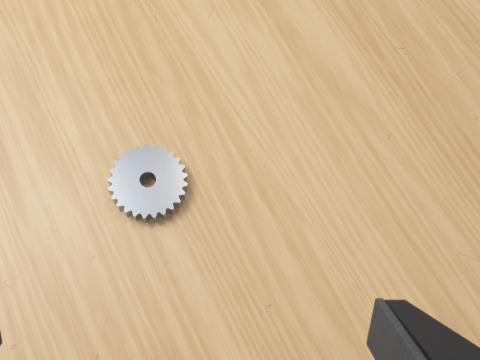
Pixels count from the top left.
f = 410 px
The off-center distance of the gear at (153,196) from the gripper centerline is 16 mm left.
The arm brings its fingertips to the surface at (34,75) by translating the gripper 81 mm left, 45 mm up and 142 mm forward.
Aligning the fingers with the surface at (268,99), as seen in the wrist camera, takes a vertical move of 33 mm up.
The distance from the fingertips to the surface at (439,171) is 169 mm.
